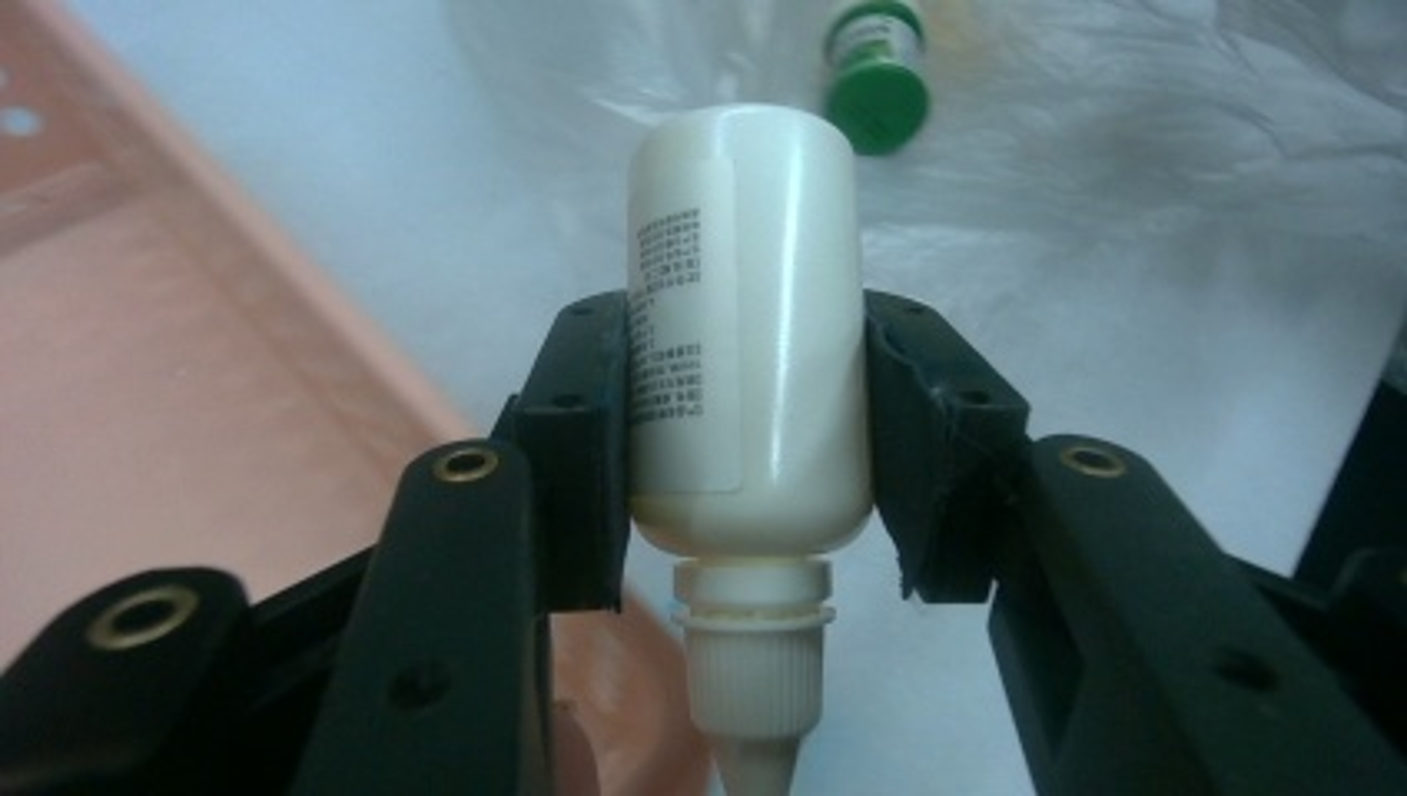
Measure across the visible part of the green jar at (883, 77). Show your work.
Real size ≈ 3.4 cm
Edge pixels: (827, 77), (920, 77)
Size in pixels = 920 − 827 = 93 px
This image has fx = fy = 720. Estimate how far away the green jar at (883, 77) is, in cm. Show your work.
Distance from the camera = focal length × real size ÷ size in pixels = 720 × 3.4 ÷ 93 = 26.3 cm
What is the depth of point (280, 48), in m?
0.29
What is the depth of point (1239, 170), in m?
0.31
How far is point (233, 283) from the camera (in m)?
0.20
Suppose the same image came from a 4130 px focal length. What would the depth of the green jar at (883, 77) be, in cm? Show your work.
Distance from the camera = focal length × real size ÷ size in pixels = 4130 × 3.4 ÷ 93 = 151.0 cm
